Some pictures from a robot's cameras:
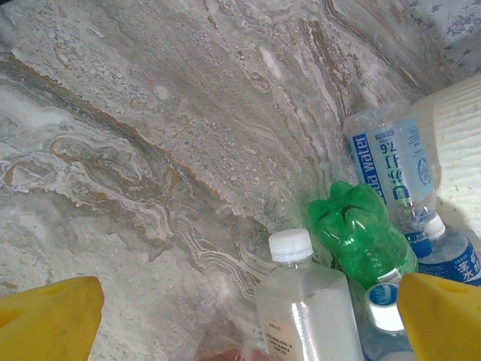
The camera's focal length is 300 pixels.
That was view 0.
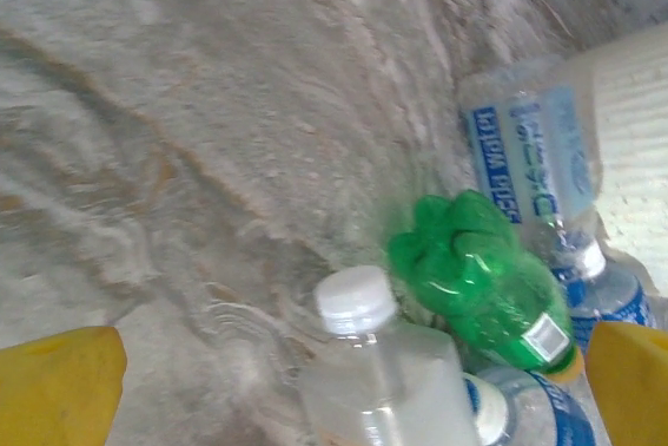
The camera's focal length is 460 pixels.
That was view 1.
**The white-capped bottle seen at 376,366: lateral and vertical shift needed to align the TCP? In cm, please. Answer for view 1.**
Right 1.0 centimeters; down 7.0 centimeters.

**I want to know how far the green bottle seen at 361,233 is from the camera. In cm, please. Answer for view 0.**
About 22.7 centimeters.

